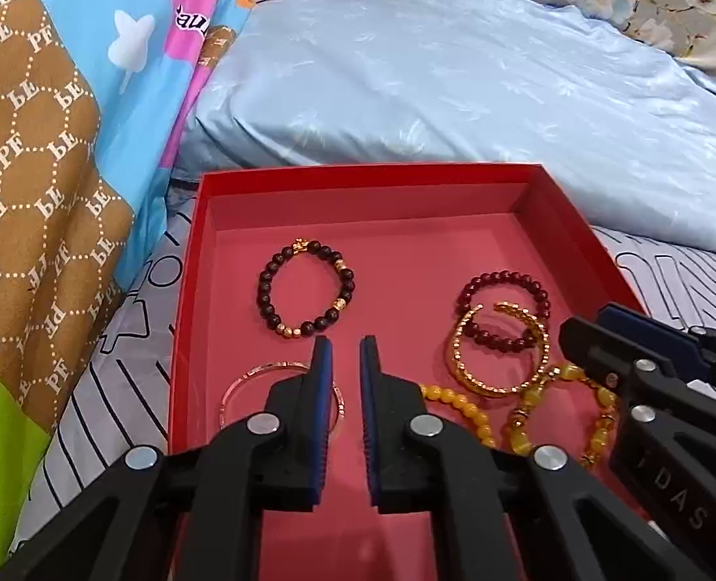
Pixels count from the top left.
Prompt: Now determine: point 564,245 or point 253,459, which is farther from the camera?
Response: Point 564,245

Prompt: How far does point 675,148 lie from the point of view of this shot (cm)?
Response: 36.7 cm

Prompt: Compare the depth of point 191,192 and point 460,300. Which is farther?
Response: Point 191,192

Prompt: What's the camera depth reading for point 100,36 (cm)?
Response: 17.0 cm

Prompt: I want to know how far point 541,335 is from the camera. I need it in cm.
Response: 21.7 cm

